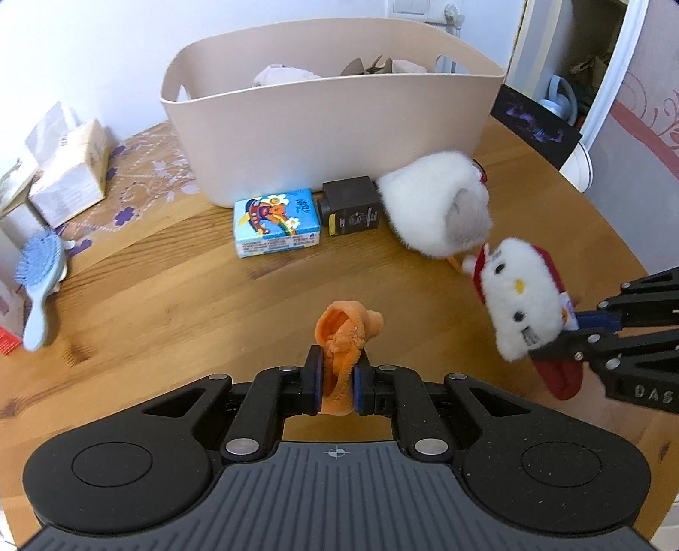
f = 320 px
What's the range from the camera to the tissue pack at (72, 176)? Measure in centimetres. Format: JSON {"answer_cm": 23.9}
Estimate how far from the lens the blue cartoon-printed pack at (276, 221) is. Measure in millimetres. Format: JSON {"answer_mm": 236}
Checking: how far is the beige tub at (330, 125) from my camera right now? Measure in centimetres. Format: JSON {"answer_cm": 20.8}
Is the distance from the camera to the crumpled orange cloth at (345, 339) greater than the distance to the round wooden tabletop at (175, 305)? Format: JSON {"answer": false}
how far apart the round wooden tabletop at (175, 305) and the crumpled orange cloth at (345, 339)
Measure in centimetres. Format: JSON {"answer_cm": 15.9}
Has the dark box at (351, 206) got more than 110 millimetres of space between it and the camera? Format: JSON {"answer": true}
